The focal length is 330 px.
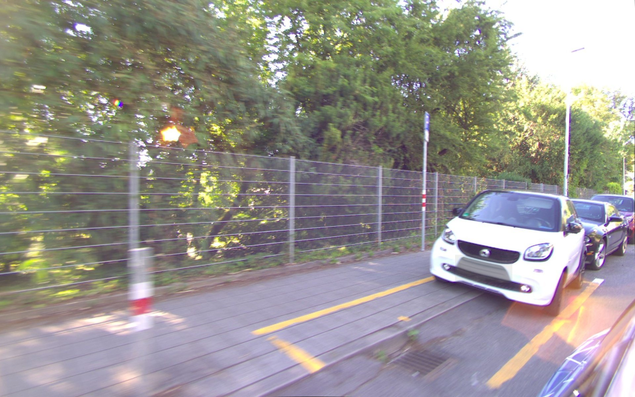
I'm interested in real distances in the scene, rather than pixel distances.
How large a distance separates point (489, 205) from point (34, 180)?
7.14 m

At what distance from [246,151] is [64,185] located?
2.75 metres

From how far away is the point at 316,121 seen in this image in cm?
693

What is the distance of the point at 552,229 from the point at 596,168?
2474cm

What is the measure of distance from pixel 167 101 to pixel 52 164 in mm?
1522

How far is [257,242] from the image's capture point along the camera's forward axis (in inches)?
448

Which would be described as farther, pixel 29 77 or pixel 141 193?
pixel 141 193

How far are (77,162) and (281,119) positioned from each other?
9.87 ft

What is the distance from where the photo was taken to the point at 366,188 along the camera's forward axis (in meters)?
7.68

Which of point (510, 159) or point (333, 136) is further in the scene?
point (510, 159)

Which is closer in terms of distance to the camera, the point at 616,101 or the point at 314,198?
the point at 314,198

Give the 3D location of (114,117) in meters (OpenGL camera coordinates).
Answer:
(-2.44, 0.91, -4.03)

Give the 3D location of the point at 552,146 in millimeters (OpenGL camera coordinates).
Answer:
(12563, 2440, -17276)

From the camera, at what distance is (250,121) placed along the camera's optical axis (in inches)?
248

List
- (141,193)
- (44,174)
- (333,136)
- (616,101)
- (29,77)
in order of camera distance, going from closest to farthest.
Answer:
(29,77), (44,174), (141,193), (333,136), (616,101)

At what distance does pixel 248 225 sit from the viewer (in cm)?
1160

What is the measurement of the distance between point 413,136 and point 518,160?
1074 centimetres

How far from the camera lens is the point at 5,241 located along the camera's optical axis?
3.69m

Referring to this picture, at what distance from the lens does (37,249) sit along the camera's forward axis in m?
4.08

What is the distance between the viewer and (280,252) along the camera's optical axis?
12.5 meters

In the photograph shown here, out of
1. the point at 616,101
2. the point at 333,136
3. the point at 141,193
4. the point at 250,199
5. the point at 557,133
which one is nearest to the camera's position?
the point at 141,193

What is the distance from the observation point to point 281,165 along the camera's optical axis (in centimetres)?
615

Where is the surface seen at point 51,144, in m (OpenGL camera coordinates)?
(-3.13, 0.58, -3.93)
